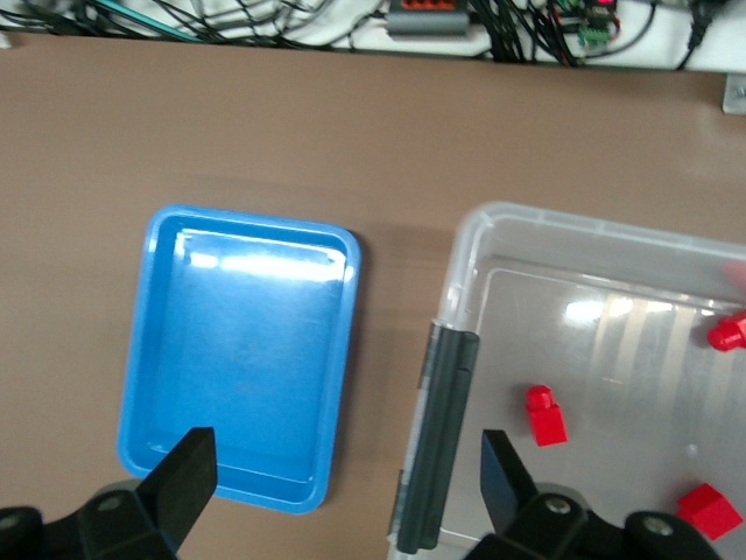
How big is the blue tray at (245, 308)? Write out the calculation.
True size ≈ 32.9 cm
Edges: (217, 493), (257, 216)
Size in the image = √((257 - 217)² + (493 - 216)²) = 280 px
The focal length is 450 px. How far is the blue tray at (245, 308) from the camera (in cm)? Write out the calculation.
Distance = focal length · true size / size in the image = 450 · 32.9 / 280 = 52.9 cm
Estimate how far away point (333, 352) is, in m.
0.506
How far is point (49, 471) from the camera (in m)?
0.589
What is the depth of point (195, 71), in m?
0.565
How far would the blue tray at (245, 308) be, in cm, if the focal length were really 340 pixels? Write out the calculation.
Distance = focal length · true size / size in the image = 340 · 32.9 / 280 = 40.0 cm
